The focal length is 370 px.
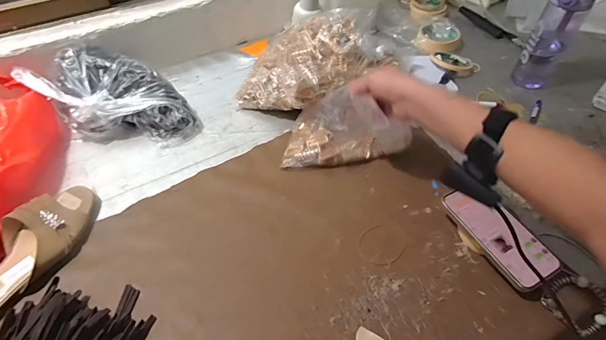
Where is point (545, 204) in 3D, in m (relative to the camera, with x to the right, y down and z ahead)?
(0.237, 0.033, 0.359)

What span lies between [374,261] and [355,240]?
0.039 meters

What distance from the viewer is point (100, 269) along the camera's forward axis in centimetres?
50.0

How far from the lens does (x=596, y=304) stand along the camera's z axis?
471mm

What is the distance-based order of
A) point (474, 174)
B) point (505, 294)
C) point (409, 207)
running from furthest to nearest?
point (409, 207) → point (505, 294) → point (474, 174)

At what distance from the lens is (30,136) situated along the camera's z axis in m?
0.566

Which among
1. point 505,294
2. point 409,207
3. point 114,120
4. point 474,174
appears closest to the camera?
point 474,174

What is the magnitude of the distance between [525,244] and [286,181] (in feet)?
1.141

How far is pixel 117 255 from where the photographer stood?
514 mm

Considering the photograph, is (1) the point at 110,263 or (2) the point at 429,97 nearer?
(2) the point at 429,97

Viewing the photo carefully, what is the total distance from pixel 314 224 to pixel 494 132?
0.873 ft

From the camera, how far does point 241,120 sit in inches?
27.42

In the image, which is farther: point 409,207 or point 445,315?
point 409,207

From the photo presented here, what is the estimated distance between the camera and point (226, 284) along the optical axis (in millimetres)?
485

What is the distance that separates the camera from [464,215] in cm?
51.2

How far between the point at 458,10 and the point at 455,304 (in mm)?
790

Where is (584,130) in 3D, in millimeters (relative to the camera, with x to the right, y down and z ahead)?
(516, -72, 674)

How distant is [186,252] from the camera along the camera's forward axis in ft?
1.687

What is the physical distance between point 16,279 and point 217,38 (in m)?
0.608

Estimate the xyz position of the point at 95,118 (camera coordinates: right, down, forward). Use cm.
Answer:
(-35.4, -8.9, 62.5)

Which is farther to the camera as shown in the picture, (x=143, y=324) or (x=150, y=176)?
(x=150, y=176)

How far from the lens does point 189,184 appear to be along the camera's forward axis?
1.948ft

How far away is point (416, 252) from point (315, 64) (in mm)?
347
